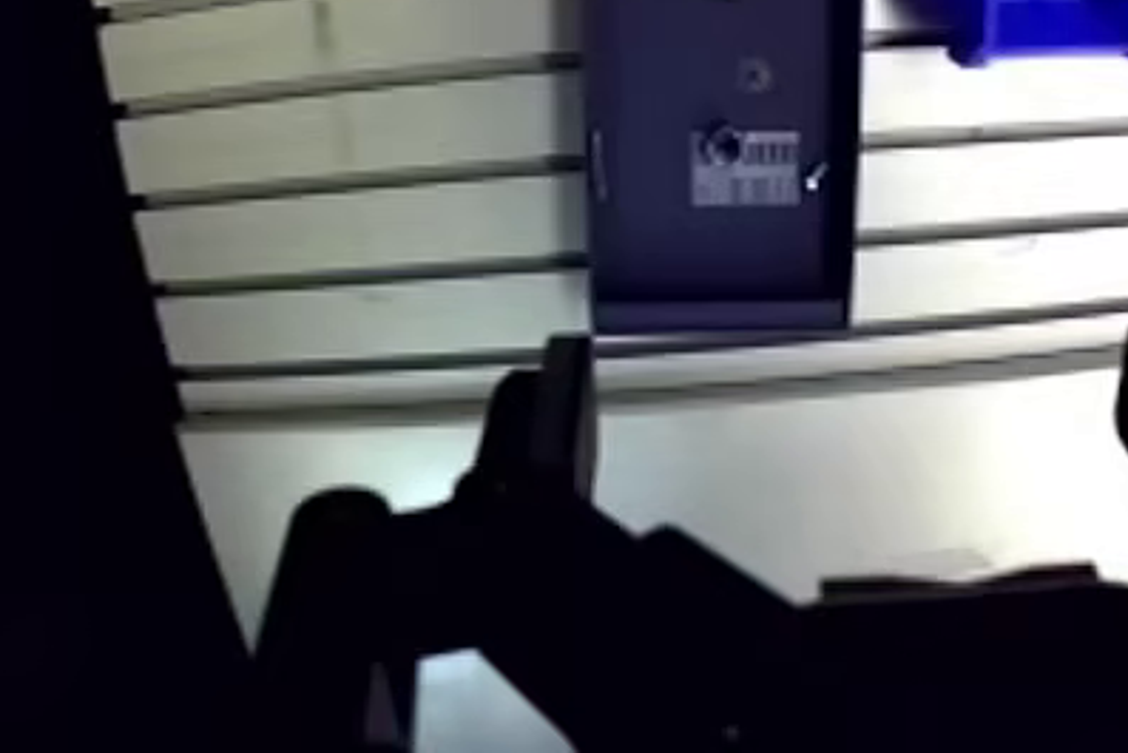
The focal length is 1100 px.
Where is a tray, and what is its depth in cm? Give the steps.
Location: (785, 26)
Edge pixels: (583, 109), (859, 109)
Span in the image = 859 - 583 = 276 px
True span ≈ 12.8 cm
Depth = focal length × true span / span in the image = 1100 × 12.8 / 276 = 51.0 cm
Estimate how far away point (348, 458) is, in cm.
57.3
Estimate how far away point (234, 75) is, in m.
0.508
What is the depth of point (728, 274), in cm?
53.7
